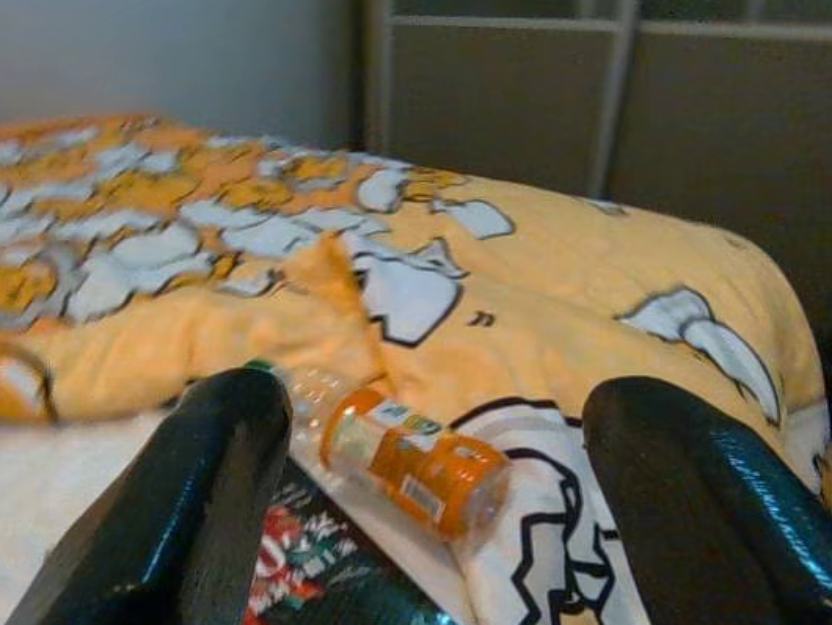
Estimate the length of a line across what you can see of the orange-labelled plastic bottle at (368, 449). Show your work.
True span ≈ 4.7 cm
Edge pixels: (355, 477), (391, 401)
Span in pixels = √((391 - 355)² + (477 - 401)²) = 84 px
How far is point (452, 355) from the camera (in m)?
0.421
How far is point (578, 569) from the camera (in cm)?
33.8
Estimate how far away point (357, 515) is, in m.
0.356
